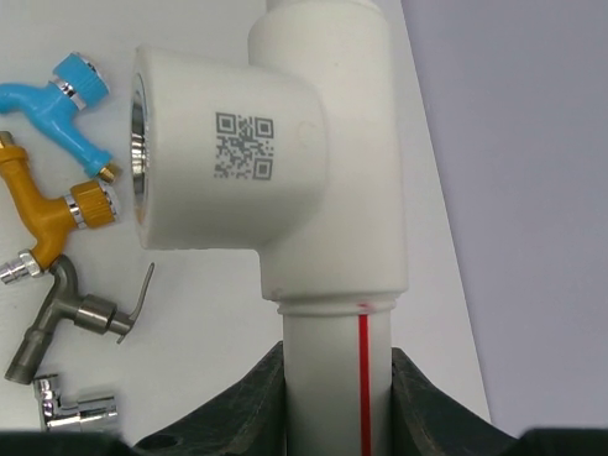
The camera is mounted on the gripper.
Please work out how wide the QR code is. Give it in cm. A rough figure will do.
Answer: 1 cm.
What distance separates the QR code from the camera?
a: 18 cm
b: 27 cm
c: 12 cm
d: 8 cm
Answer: d
